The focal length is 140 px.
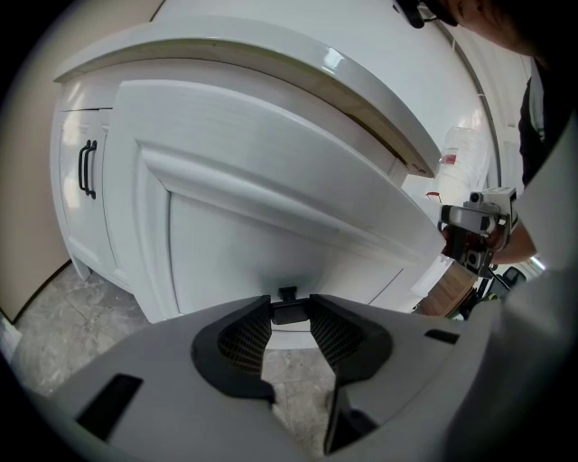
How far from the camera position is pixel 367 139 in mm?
169

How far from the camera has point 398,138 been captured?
145 mm

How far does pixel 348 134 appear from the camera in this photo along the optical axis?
163 millimetres

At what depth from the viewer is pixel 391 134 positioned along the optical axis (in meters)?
0.147

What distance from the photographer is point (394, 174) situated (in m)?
0.199

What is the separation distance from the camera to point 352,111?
0.463ft

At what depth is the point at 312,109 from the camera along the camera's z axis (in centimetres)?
14.2

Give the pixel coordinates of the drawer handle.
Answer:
(290, 312)
